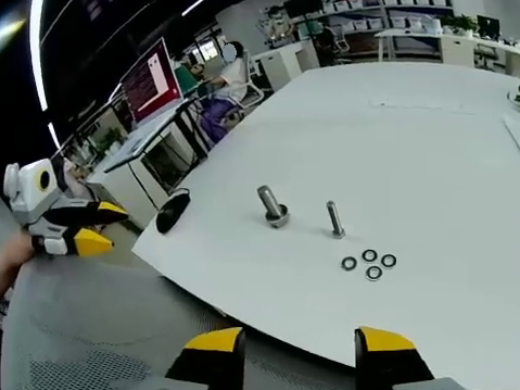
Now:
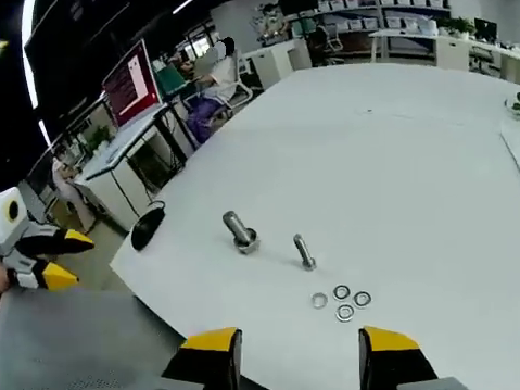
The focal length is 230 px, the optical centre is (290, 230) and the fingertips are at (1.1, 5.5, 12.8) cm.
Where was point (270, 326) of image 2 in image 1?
[301, 292]
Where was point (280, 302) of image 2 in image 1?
[311, 267]
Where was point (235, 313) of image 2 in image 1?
[266, 281]
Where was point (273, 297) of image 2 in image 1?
[304, 263]
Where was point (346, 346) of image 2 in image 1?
[376, 303]
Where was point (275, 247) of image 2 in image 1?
[305, 219]
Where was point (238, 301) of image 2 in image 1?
[269, 270]
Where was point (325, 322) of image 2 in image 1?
[354, 283]
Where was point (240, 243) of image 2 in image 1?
[271, 217]
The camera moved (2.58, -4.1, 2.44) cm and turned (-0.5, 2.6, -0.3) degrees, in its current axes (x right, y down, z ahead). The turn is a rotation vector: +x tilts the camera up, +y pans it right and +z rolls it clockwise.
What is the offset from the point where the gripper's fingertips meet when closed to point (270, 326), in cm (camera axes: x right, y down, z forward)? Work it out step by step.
Same point in image 1: (301, 292)
Lens distortion: too large to triangulate
Depth by eye ≈ 24.8 cm
Right of the camera ≈ -2.2 cm
Down from the camera ≈ 11.1 cm
From the fingertips = (right, down, depth) − fingertips = (-2.2, 11.1, 24.8) − (1.1, 5.5, 12.8) = (-3.3, 5.6, 12.0) cm
Would closing now pinch that exact spot? no
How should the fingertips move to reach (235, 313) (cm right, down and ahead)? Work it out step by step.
Same point in image 1: (266, 281)
Lens distortion: too large to triangulate
Depth by eye ≈ 27.2 cm
Right of the camera ≈ -7.0 cm
Down from the camera ≈ 10.6 cm
From the fingertips = (right, down, depth) − fingertips = (-7.0, 10.6, 27.2) − (1.1, 5.5, 12.8) = (-8.1, 5.1, 14.4) cm
Would closing now pinch that exact spot? no
